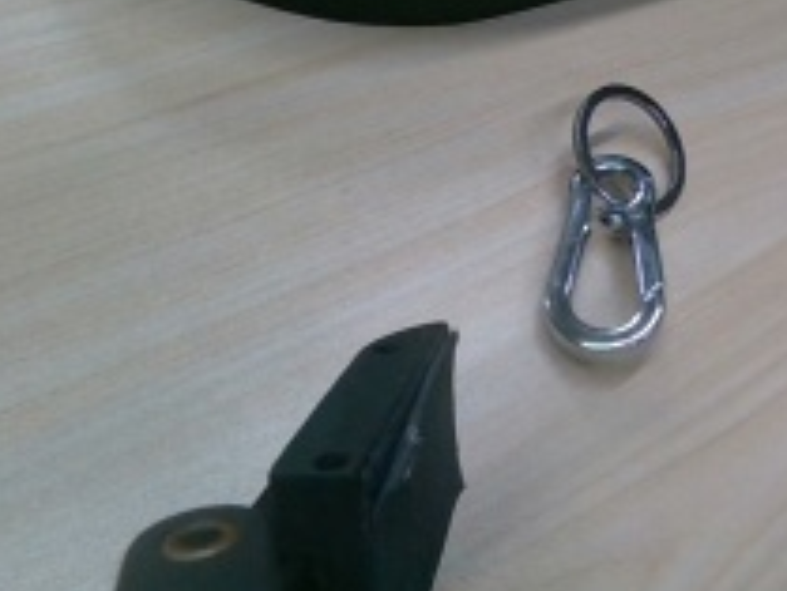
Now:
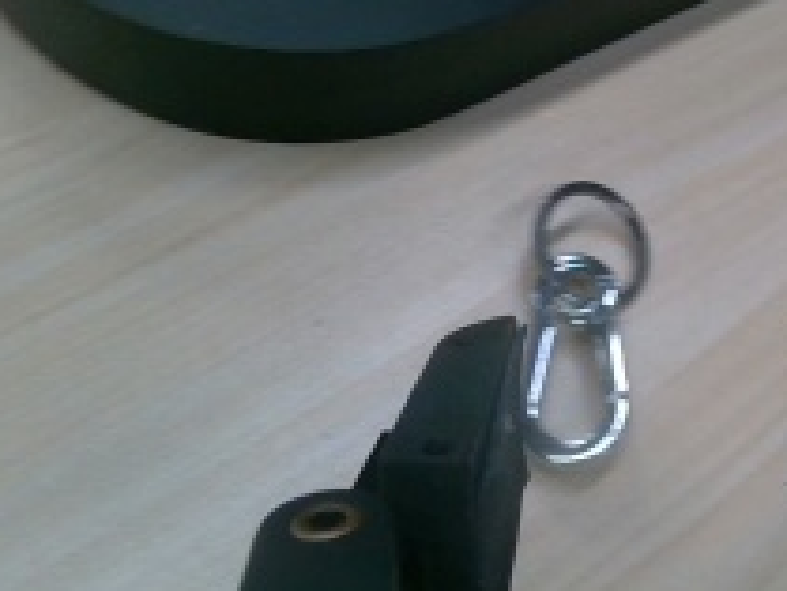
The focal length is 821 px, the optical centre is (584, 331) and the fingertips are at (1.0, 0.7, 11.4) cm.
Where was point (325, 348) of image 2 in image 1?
[351, 216]
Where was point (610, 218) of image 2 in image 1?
[649, 130]
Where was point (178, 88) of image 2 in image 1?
out of view
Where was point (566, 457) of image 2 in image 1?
[600, 344]
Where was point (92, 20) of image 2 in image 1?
out of view
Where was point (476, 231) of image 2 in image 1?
[512, 127]
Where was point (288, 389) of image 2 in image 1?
[308, 252]
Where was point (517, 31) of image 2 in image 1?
out of view
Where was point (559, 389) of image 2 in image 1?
[590, 283]
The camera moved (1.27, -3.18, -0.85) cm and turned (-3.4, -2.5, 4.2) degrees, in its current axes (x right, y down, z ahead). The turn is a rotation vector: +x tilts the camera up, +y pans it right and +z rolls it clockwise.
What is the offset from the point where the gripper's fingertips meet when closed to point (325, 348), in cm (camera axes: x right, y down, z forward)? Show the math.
Same point in image 1: (351, 216)
Lens distortion: small
Corrected for the turn = (351, 216) rotated by (3.4, 2.5, -4.2) degrees = (378, 184)
Parallax in y = 184 - 348 = -164 px
Pixels from centre = 184 - 331 = -147 px
Depth = (focal length · move down - pixels from centre · move ahead) / parallax = (821 · (-3.18) - (-147) · (-0.85)) / (-164) = (-2610.78 - 124.95) / (-164) = -2735.73 / (-164) = 16.7 cm
Right of the camera = (x - centre x) · depth / focal length = (325 - 584) · 16.7 / 821 = -5.3 cm
Down from the camera = (y - centre y) · depth / focal length = (348 - 331) · 16.7 / 821 = 0.3 cm
From the fingertips = (right, down, depth) - fingertips = (-5.3, 0.3, 16.7) - (1.0, 0.7, 11.4) = (-6.3, -0.4, 5.3) cm
Between the fingers? no
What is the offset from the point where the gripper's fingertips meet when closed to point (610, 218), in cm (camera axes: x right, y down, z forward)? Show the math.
Same point in image 1: (649, 130)
Lens distortion: small
Corrected for the turn = (649, 130) rotated by (3.4, 2.5, -4.2) degrees = (670, 71)
Parallax in y = 71 - 218 = -147 px
Pixels from centre = 71 - 331 = -260 px
Depth = (focal length · move down - pixels from centre · move ahead) / parallax = (821 · (-3.18) - (-260) · (-0.85)) / (-147) = (-2610.78 - 221) / (-147) = -2831.78 / (-147) = 19.3 cm
Right of the camera = (x - centre x) · depth / focal length = (610 - 584) · 19.3 / 821 = 0.6 cm
Down from the camera = (y - centre y) · depth / focal length = (218 - 331) · 19.3 / 821 = -2.7 cm
From the fingertips = (right, down, depth) - fingertips = (0.6, -2.7, 19.3) - (1.0, 0.7, 11.4) = (-0.4, -3.4, 7.9) cm
Between the fingers? no
